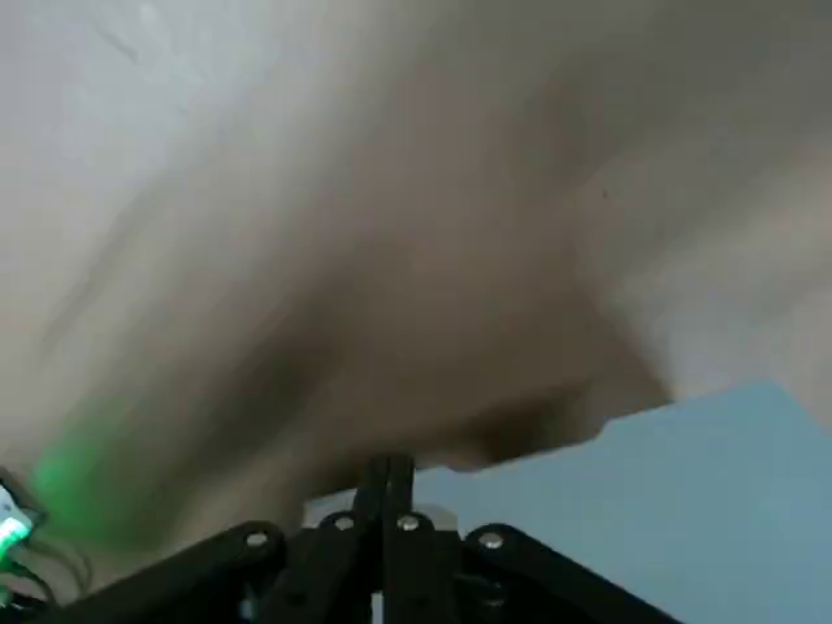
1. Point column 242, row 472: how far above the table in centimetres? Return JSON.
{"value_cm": 0.0}
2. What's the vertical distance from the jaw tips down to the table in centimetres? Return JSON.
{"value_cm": 28.6}
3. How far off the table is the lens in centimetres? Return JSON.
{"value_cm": 38.7}
